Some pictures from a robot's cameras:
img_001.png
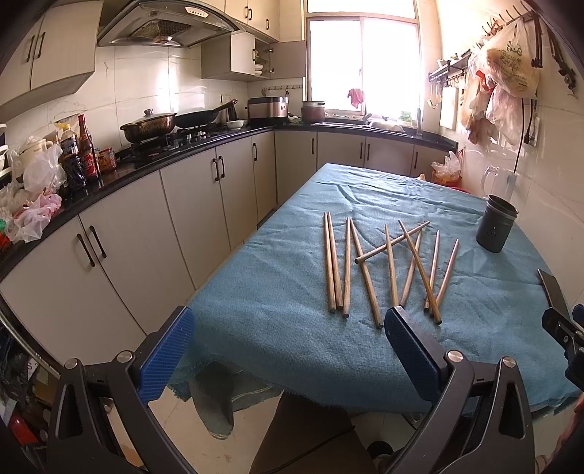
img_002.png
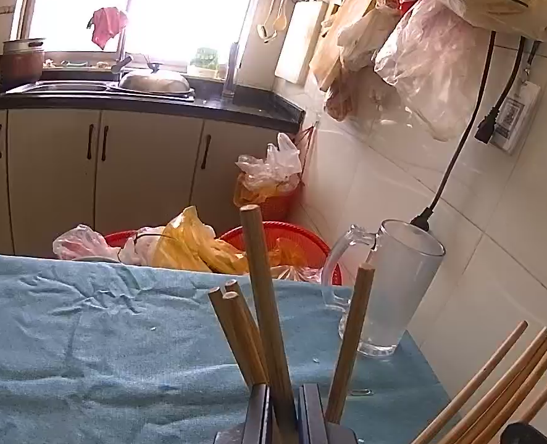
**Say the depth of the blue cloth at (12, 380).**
About 25.8cm.

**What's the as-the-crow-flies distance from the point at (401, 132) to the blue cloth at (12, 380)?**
roughly 78.1cm

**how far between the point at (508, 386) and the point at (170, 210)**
About 134.1cm apart.

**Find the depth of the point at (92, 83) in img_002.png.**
Looks like 140.0cm.

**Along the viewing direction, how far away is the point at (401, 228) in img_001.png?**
It's about 39.3cm away.

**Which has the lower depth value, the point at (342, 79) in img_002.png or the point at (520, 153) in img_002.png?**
The point at (520, 153) in img_002.png is nearer.

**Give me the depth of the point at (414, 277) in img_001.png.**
Roughly 27.9cm.

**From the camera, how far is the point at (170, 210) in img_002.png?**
It's about 139.4cm away.

